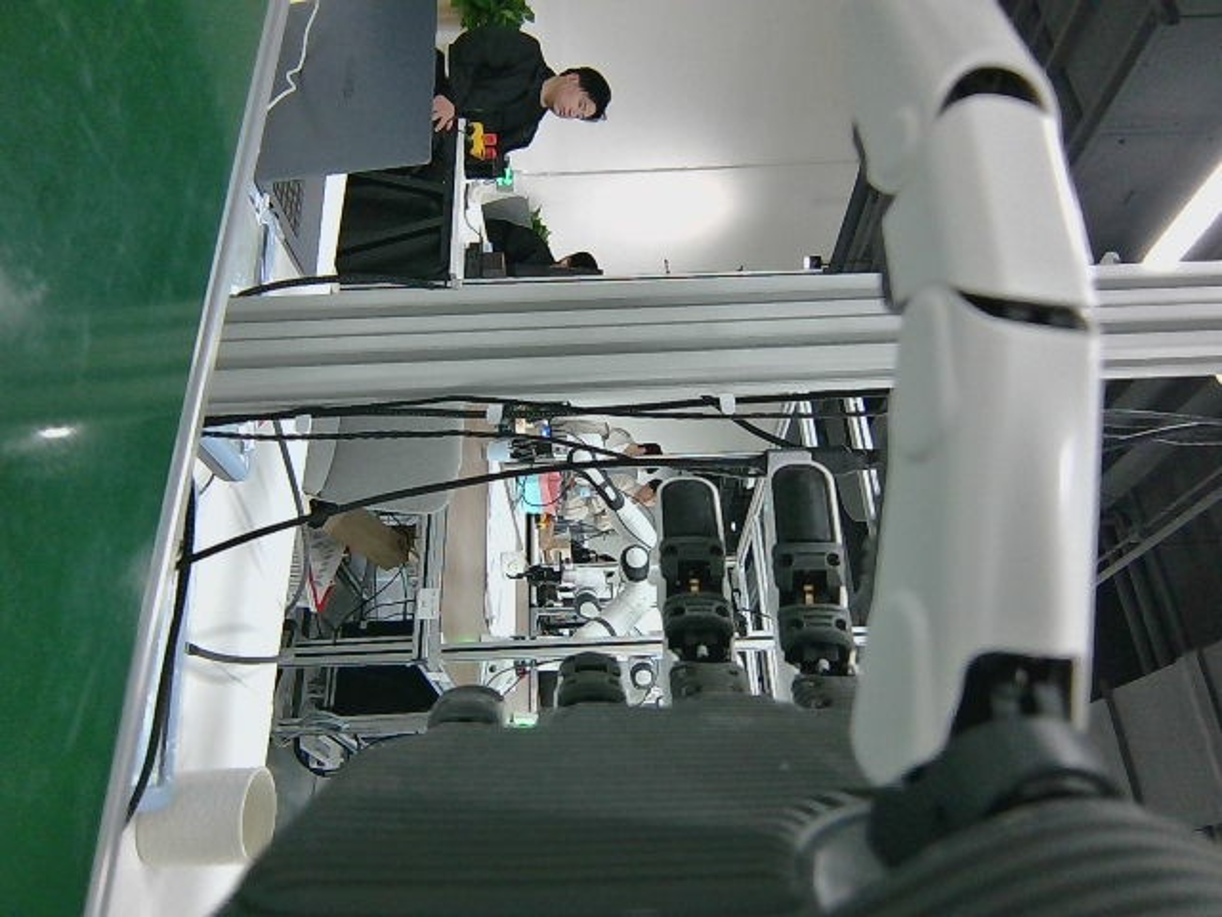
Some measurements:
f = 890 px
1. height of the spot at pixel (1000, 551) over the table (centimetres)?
Around 16.4 centimeters.
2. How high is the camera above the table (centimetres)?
Around 12.6 centimeters.
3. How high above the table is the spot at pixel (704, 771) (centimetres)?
Around 14.1 centimeters.
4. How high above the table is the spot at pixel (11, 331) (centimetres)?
Around 0.0 centimeters.
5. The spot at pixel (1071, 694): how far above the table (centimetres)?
Around 17.0 centimeters.
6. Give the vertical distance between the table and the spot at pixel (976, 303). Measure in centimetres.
Around 16.6 centimeters.
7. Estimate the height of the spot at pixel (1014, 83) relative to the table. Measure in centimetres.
Around 17.5 centimeters.
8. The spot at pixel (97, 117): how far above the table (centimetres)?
Around 0.0 centimeters.
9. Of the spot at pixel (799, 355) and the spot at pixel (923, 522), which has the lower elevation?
The spot at pixel (923, 522).
